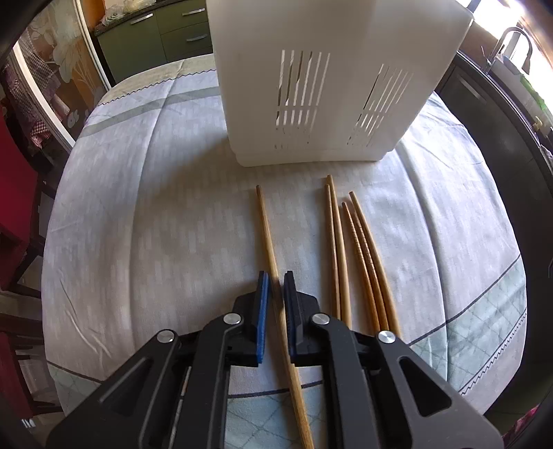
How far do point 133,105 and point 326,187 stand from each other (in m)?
0.260

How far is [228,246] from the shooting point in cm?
13.7

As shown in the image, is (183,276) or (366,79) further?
(183,276)

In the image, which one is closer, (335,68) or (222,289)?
(335,68)

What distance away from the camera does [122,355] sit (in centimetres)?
10.2

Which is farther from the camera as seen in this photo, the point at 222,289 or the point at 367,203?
the point at 367,203

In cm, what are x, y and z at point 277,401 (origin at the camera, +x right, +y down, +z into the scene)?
(0.2, 11.1, 10.1)

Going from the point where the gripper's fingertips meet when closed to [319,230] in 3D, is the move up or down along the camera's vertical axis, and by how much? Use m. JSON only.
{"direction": "up", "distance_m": 0.032}

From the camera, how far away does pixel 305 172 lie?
161 millimetres

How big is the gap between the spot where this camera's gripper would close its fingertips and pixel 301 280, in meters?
0.017

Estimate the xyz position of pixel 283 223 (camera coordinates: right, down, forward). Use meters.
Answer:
(0.006, -0.002, 0.145)

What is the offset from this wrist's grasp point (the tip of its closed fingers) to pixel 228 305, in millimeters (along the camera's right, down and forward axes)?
(-29, 14, -7)

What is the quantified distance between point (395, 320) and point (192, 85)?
0.317 meters

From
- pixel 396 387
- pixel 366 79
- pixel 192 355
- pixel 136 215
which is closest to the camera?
pixel 396 387

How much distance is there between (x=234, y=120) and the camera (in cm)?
11.3

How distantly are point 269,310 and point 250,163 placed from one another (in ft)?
0.346

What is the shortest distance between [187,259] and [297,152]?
0.108 metres

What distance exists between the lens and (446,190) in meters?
0.167

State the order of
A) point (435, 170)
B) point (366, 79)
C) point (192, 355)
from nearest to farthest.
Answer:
point (192, 355) < point (366, 79) < point (435, 170)

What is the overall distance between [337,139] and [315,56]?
0.070 metres

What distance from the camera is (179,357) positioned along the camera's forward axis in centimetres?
6.1

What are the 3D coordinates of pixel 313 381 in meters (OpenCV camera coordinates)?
(0.024, 0.098, 0.107)

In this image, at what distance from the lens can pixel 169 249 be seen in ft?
0.440

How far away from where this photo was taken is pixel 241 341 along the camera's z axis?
0.071 m

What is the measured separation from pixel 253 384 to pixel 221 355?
7.1cm

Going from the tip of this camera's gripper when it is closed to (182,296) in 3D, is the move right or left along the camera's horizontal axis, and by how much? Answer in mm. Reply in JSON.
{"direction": "left", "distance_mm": 59}

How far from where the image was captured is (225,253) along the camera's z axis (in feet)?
0.444
